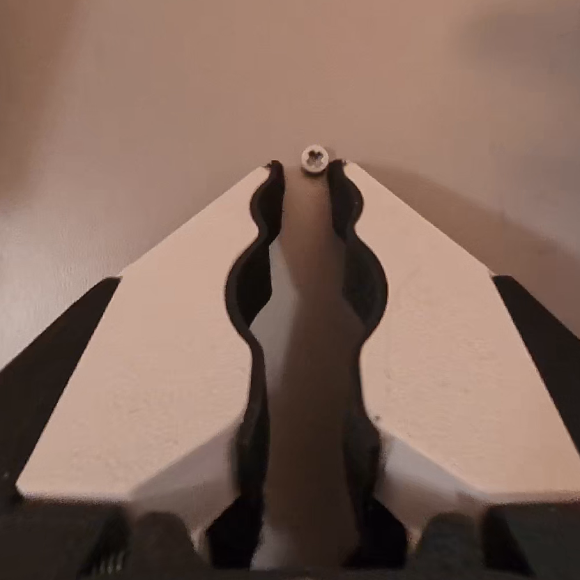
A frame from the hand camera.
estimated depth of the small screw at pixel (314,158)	0.152 metres.
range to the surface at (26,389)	0.078 metres.
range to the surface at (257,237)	0.104 metres.
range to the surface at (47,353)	0.083 metres.
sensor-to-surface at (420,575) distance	0.056 metres.
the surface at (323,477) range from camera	0.155 metres.
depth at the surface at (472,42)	0.147 metres.
